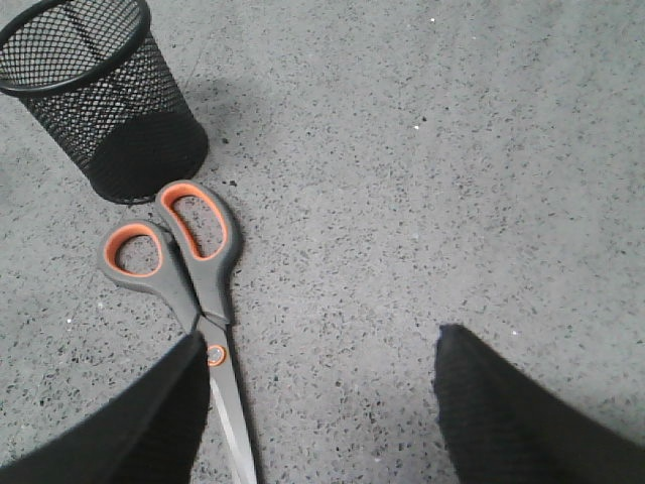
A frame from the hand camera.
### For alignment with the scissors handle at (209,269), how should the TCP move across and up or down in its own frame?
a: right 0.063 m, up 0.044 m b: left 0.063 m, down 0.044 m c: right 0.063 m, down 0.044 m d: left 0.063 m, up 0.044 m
b

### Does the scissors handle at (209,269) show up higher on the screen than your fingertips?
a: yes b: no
a

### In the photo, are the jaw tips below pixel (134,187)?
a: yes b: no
a

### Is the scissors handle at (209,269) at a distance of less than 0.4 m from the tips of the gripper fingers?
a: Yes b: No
a

